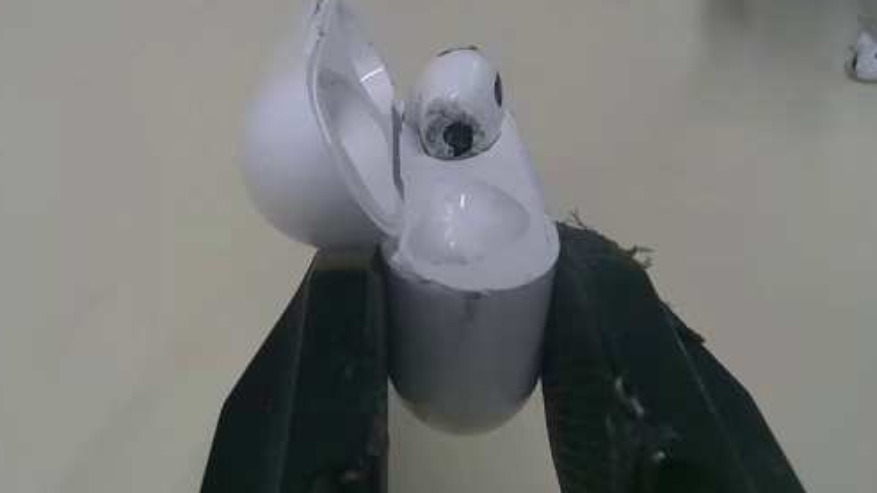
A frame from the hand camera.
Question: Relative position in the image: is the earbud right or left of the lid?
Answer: Right.

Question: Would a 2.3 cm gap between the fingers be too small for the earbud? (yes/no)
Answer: No.

